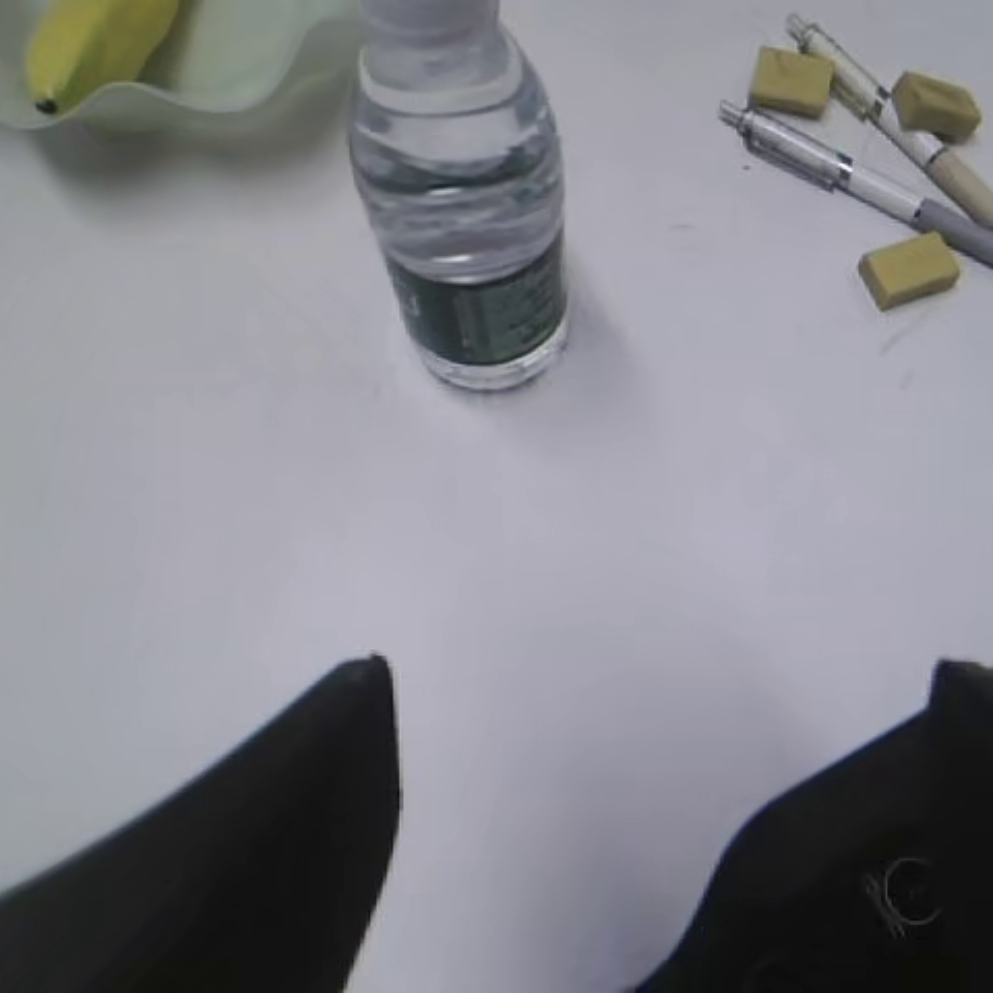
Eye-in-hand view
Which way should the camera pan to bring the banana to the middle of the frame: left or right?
left

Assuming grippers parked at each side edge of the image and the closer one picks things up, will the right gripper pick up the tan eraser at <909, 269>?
yes

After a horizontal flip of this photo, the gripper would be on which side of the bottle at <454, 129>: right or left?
left

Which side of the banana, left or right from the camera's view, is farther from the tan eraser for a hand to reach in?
left

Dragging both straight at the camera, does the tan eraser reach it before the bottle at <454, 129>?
no

